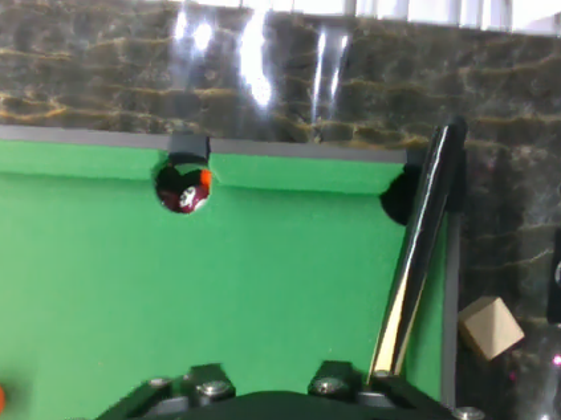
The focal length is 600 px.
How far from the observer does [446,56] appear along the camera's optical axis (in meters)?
0.447

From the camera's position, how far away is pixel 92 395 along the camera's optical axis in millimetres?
361

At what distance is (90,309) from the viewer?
36.6cm

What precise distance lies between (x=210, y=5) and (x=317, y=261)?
0.688 ft

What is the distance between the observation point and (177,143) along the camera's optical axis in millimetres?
361

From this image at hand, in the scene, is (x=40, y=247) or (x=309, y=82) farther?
(x=309, y=82)

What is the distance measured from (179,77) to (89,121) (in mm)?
72

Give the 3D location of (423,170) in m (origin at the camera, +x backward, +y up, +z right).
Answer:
(-0.355, 0.024, 0.085)

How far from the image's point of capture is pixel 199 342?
367mm

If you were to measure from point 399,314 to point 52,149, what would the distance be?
226 mm

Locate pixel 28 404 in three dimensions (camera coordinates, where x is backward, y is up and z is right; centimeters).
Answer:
(-35.8, -11.5, -14.9)

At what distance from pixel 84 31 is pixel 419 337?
317 millimetres

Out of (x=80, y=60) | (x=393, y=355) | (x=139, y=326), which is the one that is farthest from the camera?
(x=80, y=60)

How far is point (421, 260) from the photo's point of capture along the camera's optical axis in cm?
34.5

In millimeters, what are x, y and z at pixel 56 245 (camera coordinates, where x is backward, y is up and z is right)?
(-369, -22, -138)

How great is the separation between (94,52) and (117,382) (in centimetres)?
23.4

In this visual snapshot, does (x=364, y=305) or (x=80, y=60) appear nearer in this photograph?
(x=364, y=305)

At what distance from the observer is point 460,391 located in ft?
1.384

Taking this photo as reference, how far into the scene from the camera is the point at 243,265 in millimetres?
374

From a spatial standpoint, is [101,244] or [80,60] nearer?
[101,244]

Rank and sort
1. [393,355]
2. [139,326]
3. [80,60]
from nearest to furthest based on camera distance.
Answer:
[393,355]
[139,326]
[80,60]

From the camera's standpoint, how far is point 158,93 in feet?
1.430

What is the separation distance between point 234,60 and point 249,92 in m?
0.027
